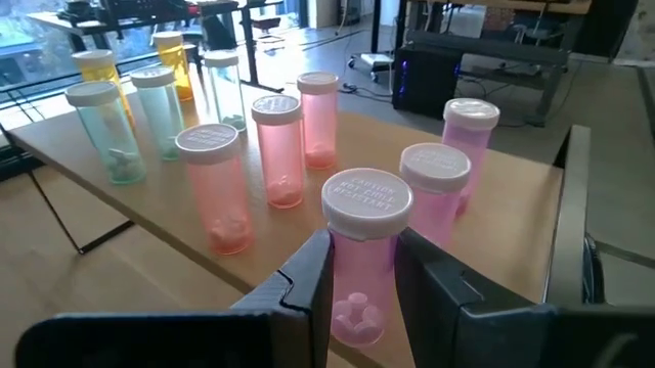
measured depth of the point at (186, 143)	137 mm
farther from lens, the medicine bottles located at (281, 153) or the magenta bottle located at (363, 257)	the medicine bottles
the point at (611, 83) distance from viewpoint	3495 mm
